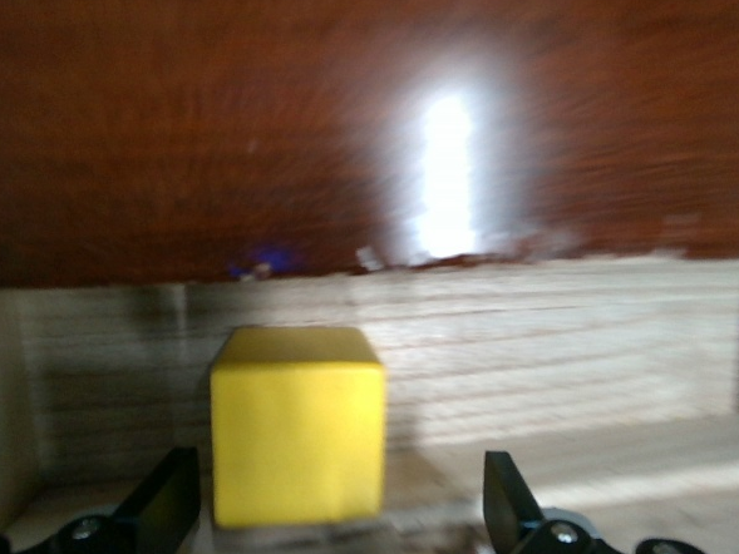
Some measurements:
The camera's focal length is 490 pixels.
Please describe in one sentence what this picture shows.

A yellow block rests on a pale wooden surface between the two black fingers of a gripper, with a dark reddish-brown, glossy wooden surface above it.

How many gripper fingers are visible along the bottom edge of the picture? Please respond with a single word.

Two

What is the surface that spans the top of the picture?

A glossy, dark reddish-brown wooden surface

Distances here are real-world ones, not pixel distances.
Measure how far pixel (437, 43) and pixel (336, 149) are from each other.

The 3D distance between pixel (437, 43) and pixel (336, 149) comes to 1.1 inches.

